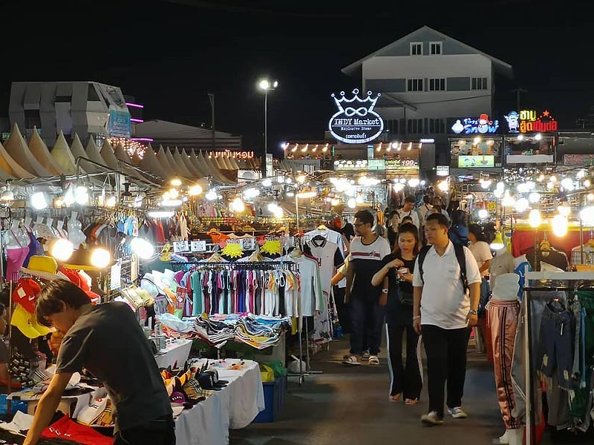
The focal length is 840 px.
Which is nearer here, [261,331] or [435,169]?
[261,331]

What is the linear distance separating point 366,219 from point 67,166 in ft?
27.5

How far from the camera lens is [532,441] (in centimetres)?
618

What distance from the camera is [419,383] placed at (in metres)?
8.47

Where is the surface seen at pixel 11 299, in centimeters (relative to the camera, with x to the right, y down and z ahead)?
(-209, 56, 615)

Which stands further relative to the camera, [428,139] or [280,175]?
[428,139]

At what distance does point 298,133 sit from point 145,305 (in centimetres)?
5480

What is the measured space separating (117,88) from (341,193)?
33.6 m

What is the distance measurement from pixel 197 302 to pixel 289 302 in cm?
104

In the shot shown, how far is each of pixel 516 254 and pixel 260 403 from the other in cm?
444

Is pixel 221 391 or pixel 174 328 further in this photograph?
pixel 174 328

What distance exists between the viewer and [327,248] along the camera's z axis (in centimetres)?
1127

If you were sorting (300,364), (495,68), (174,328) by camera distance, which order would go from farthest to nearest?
(495,68) → (300,364) → (174,328)

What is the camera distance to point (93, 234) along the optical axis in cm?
713

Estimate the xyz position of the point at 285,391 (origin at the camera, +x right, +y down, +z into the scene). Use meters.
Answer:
(-0.12, 1.81, 8.98)

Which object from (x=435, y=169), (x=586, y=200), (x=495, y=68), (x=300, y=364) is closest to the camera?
(x=300, y=364)

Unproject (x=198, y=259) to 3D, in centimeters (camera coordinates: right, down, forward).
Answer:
(-112, 43, 964)

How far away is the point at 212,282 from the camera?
30.8 ft

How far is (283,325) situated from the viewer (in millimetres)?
9226

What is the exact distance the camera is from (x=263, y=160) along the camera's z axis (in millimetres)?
31340

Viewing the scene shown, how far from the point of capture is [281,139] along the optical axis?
57184 mm

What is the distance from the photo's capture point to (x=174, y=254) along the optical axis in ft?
32.4

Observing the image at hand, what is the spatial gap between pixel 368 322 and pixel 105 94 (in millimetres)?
44094
